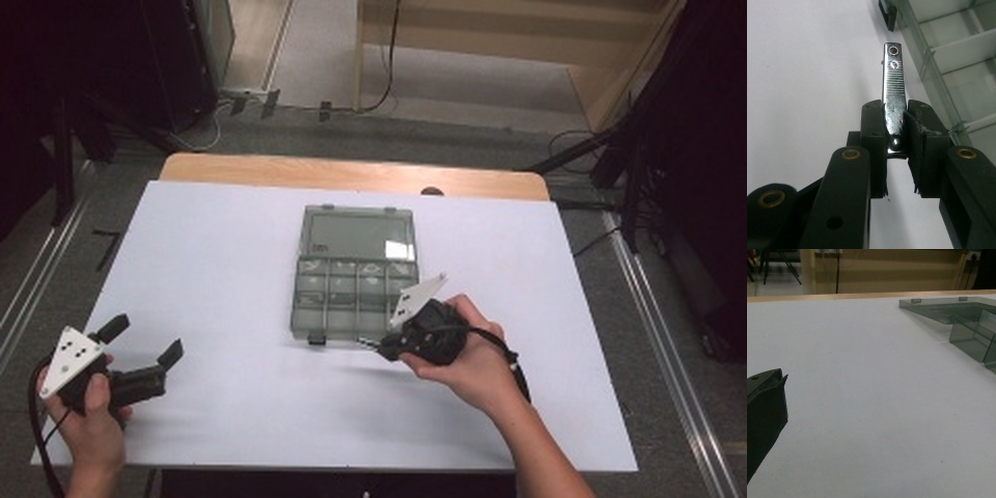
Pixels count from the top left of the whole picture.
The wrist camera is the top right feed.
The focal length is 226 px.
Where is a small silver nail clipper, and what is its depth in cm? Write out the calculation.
Pixel: (893, 86)
Opposite edges: (882, 100), (905, 100)
Apparent span = 905 − 882 = 23 px
True span ≈ 1.1 cm
Depth = focal length × true span / apparent span = 226 × 1.1 / 23 = 10.8 cm
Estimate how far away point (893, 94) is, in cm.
11.0
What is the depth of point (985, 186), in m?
0.060
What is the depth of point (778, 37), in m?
0.187
